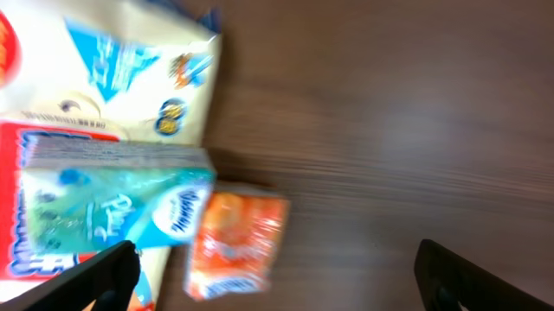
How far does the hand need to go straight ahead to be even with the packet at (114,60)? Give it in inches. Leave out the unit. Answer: 1.7
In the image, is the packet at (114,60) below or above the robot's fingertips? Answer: above
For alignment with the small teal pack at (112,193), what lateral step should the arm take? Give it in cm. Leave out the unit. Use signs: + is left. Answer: +6.8
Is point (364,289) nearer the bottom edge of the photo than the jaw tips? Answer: yes
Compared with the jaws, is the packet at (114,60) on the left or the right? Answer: left
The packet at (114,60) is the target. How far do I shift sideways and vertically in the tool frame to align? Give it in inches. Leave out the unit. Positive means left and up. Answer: (+2.5, +2.3)
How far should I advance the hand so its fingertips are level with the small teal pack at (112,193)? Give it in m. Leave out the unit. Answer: 0.027
